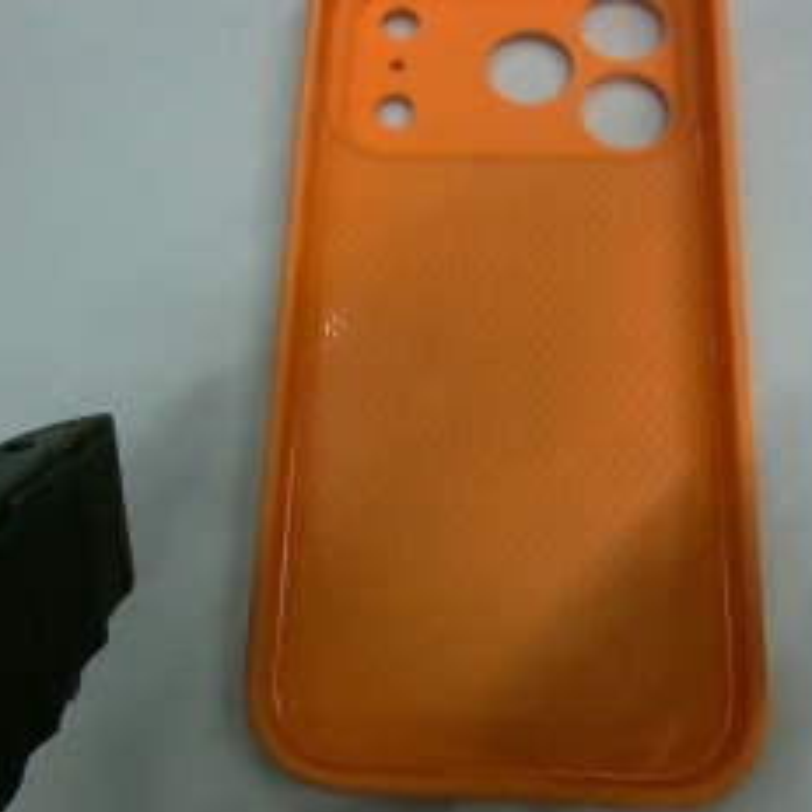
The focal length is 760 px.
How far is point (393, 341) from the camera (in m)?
0.131
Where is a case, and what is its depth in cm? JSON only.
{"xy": [512, 421], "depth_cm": 12.7}
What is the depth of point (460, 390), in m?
0.129
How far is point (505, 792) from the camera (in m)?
0.111
